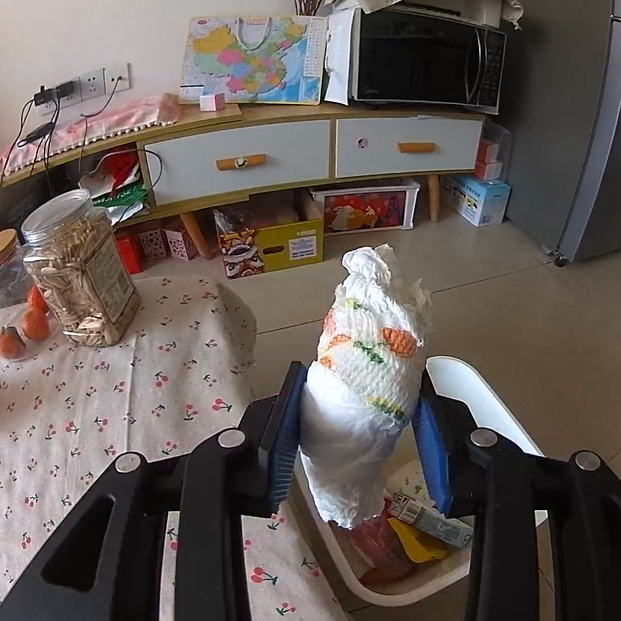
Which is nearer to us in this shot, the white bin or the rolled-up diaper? rolled-up diaper
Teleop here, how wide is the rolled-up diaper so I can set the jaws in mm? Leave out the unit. 34
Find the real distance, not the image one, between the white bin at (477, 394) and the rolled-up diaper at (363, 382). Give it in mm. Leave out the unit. 321
